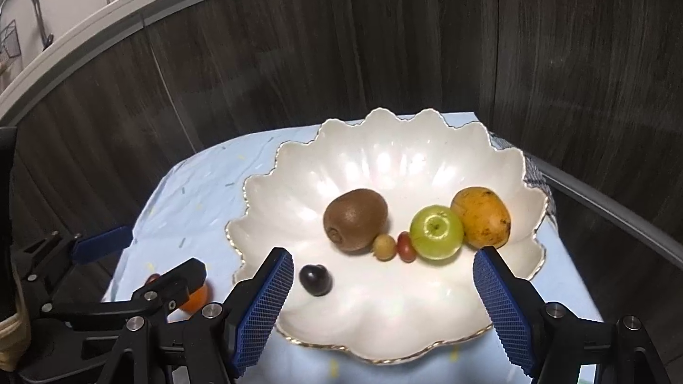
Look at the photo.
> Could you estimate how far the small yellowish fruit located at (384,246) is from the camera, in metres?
Its depth is about 0.259 m.
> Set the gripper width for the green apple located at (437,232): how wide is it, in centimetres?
The green apple located at (437,232): about 4.6 cm.
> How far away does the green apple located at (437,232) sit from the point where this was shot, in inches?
9.4 in.
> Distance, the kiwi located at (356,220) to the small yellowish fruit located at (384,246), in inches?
That's roughly 1.4 in.
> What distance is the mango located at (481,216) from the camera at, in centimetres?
24.4 cm from the camera.
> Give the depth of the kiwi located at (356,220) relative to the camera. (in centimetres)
Its depth is about 25.4 cm.
